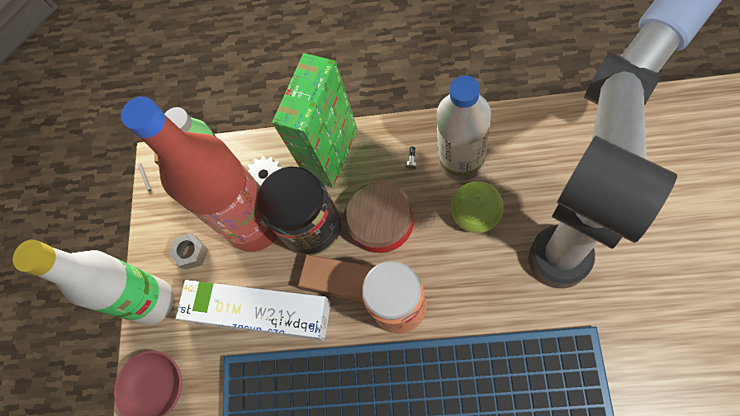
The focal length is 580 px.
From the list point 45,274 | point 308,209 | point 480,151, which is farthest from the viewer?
point 480,151

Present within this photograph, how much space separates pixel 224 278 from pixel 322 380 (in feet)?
0.608

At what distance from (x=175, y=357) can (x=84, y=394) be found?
3.070 feet

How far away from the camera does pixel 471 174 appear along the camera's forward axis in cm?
72.6

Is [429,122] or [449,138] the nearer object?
[449,138]

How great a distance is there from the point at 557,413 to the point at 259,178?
0.454 meters

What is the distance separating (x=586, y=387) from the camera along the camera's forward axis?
627mm

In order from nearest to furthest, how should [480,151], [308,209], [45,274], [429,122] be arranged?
[45,274], [308,209], [480,151], [429,122]

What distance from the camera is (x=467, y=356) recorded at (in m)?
0.651

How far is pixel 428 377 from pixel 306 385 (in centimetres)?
13.9

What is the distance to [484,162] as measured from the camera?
0.736 metres

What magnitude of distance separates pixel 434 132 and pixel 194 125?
304 millimetres

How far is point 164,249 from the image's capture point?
0.761m

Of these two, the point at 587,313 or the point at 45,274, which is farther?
the point at 587,313

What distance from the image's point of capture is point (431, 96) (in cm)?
161.4

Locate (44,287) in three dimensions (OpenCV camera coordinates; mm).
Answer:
(-887, 217, 1573)

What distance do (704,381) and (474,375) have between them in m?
0.247

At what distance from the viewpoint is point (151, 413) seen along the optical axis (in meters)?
0.684

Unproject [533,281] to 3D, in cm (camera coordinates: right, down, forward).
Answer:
(19.4, 8.8, 68.6)

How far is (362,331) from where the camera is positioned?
69.2 cm

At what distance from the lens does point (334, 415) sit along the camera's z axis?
25.52 inches

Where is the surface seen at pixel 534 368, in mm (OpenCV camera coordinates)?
(182, 177, 637)
